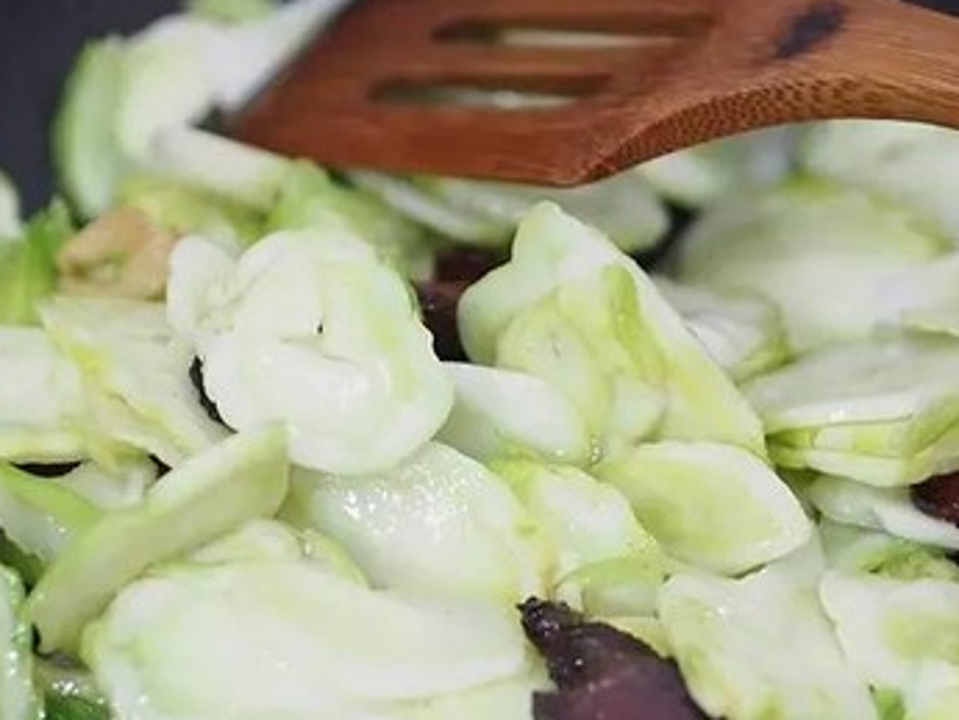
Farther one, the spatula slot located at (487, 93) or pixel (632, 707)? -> spatula slot located at (487, 93)
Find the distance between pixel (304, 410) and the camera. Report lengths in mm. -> 573
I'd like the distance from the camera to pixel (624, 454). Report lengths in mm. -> 601
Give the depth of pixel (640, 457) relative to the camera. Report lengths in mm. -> 595
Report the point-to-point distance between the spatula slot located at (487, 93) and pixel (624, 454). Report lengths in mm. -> 92
